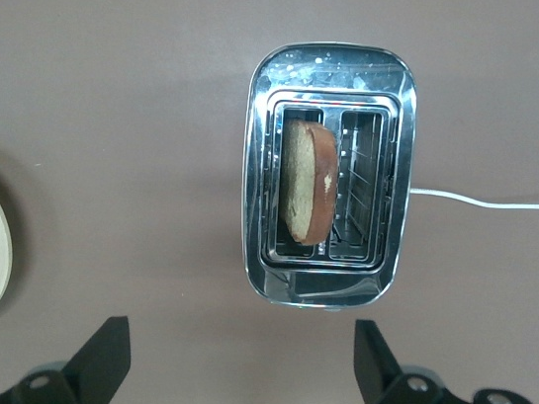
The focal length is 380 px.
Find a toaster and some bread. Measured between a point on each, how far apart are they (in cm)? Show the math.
Toaster: pixel (328, 80), depth: about 33.2 cm
Bread: pixel (308, 193), depth: about 31.9 cm
Difference in the image plane: about 10.0 cm
Depth difference = 33.2 - 31.9 = 1.3 cm
Straight-line distance = sqrt(difference in the image plane^2 + depth difference^2) = sqrt(10.0^2 + 1.3^2) = 10.1 cm
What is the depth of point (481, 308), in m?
0.568
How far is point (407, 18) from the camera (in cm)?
49.7
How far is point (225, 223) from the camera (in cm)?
55.0
